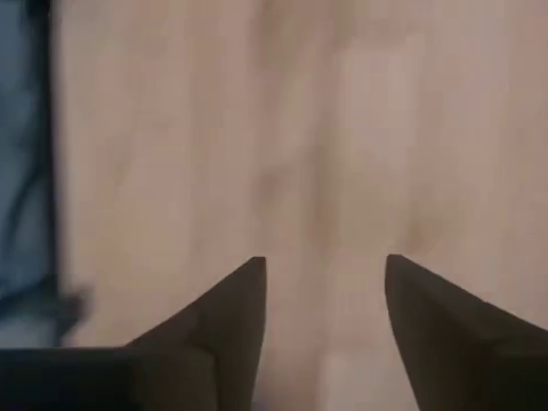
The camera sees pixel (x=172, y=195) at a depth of 0.251 m.
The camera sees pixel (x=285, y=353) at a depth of 0.236 m.
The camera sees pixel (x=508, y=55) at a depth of 0.192 m.
